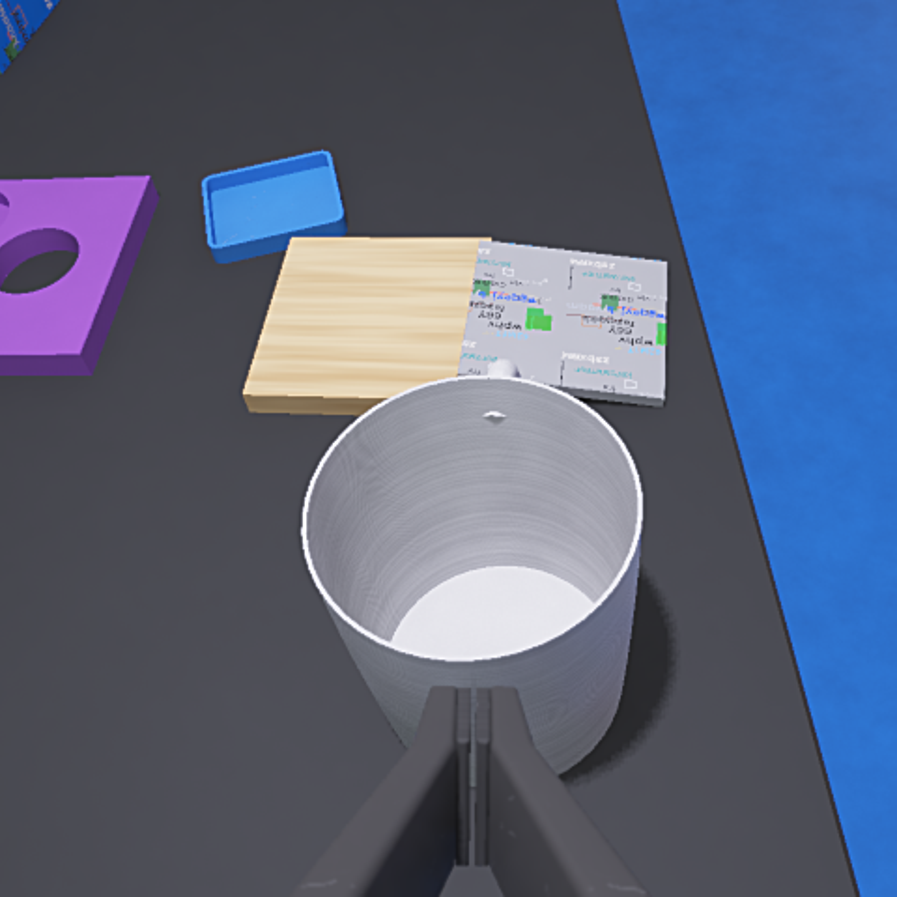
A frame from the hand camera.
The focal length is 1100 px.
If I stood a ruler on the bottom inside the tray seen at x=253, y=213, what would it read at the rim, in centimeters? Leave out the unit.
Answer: 0.8
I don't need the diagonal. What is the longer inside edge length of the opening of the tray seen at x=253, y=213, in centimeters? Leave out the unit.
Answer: 6.3
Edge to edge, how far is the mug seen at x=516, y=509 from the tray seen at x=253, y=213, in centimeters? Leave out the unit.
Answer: 18.0
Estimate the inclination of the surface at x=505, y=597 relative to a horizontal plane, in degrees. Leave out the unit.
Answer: 0
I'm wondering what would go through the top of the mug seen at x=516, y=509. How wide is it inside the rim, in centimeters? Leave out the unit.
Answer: 9.3
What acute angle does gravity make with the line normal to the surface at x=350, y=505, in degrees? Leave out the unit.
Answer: 88
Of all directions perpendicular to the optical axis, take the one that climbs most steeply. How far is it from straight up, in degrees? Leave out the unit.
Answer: 52
